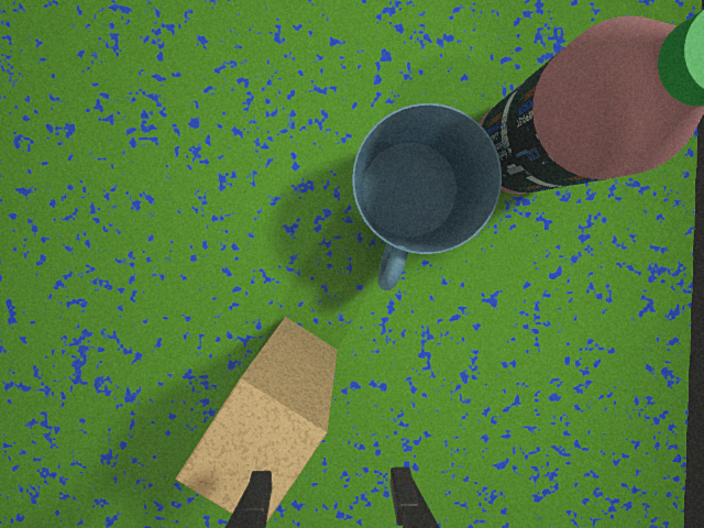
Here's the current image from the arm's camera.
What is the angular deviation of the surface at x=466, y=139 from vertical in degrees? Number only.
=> 2
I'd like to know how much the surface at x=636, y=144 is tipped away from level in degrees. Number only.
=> 61
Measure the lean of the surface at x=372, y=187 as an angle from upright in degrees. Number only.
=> 90
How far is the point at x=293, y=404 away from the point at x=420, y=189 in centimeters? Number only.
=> 18
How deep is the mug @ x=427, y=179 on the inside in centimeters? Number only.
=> 8
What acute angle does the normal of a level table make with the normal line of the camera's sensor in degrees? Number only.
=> 5
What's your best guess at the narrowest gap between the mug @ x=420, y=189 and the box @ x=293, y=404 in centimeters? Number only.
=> 6
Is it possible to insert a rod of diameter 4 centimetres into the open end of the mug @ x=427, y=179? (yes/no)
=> yes
